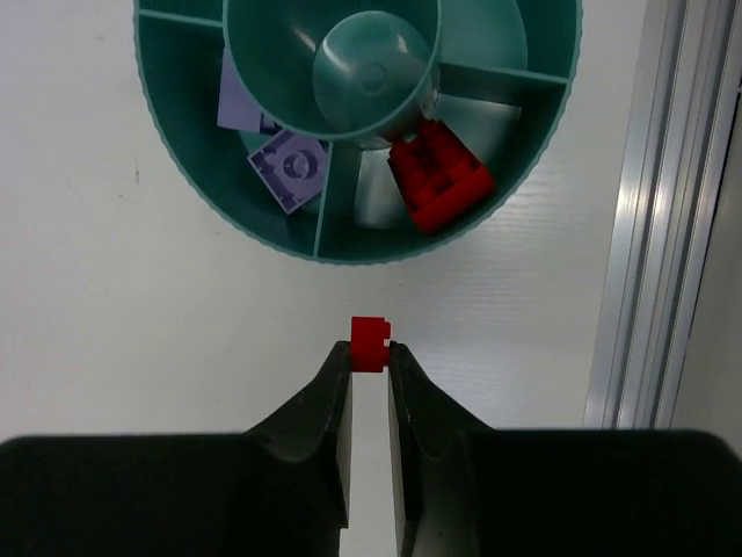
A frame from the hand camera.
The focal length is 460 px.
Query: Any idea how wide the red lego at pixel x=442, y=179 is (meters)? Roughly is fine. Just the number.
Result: 0.03
